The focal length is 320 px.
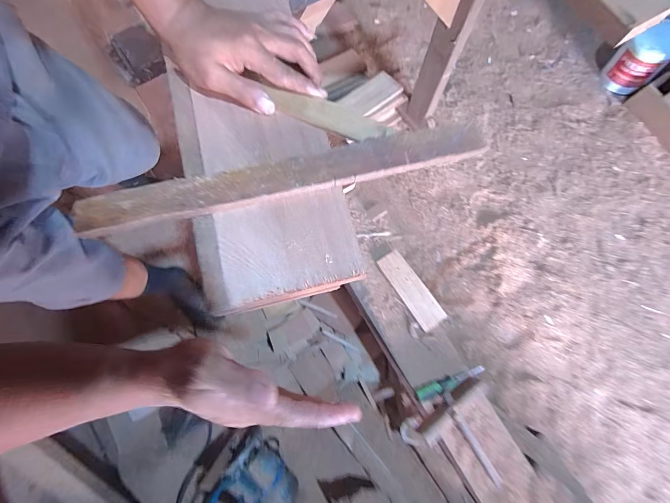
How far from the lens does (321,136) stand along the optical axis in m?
0.35

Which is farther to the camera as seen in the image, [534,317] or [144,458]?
[534,317]

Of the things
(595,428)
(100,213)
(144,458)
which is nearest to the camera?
(100,213)

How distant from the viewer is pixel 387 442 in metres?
0.86

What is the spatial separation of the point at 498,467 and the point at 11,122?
106.1cm

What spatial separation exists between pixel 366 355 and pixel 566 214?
909 mm

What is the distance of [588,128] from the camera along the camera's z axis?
125.7 centimetres

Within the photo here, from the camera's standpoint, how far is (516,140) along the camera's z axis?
1.28m

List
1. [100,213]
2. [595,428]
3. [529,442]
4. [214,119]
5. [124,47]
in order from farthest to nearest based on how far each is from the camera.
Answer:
[595,428]
[529,442]
[124,47]
[214,119]
[100,213]

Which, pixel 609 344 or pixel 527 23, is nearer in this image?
pixel 609 344

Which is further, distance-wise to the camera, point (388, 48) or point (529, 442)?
point (388, 48)

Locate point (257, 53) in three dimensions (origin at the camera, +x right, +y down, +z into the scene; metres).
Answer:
(-0.078, -0.199, 0.325)

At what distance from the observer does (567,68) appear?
51.75 inches

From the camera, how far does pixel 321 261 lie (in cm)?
31.8

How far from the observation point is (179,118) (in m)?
0.36

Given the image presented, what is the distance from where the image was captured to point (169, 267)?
3.668 ft

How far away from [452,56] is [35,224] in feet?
3.52

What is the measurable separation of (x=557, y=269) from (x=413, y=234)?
0.52 metres

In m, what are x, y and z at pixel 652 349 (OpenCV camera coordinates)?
(1.049, 0.325, 1.067)

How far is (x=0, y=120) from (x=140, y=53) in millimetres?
200

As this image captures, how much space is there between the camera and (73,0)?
4.360 ft

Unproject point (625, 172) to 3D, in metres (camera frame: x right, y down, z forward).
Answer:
(1.090, -0.297, 1.210)

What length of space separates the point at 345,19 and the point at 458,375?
1.51 meters
